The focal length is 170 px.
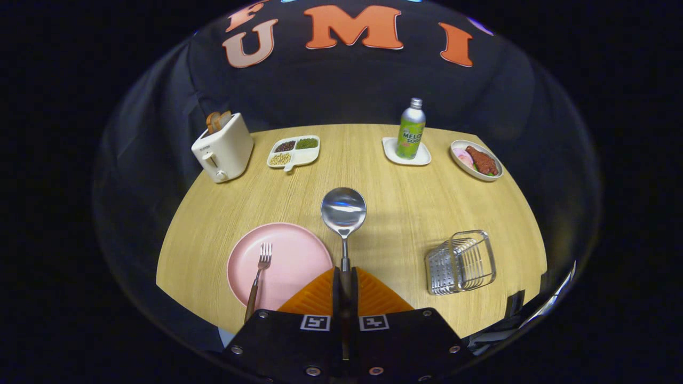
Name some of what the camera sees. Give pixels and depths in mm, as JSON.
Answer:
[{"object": "holder", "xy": [460, 261], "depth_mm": 252}, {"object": "plate", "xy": [291, 250], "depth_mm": 300}, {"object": "spoon", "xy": [343, 212], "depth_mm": 155}, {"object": "fork", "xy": [258, 277], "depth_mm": 256}]

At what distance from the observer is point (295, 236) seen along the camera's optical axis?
316 millimetres

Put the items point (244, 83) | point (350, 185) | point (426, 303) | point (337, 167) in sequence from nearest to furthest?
1. point (426, 303)
2. point (350, 185)
3. point (337, 167)
4. point (244, 83)

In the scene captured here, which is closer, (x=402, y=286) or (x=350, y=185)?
(x=402, y=286)

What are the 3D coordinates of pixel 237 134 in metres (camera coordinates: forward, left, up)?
(0.417, 0.323, 0.224)

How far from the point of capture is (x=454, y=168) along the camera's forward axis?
1.393 feet

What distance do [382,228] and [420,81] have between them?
636mm

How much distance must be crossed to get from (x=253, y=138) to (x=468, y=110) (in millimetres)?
943

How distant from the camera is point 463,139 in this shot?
53.1cm

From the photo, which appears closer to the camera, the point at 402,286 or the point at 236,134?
the point at 402,286

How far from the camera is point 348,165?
45.5 cm

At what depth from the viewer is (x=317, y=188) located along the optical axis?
410mm

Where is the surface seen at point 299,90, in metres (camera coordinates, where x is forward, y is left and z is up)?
(0.570, 0.192, 0.511)

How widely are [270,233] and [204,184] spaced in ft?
1.255

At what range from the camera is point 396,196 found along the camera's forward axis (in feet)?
1.234

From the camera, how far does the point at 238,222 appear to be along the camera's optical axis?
35.2cm

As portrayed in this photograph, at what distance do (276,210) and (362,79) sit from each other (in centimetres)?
60.4

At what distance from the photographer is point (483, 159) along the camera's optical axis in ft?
1.313
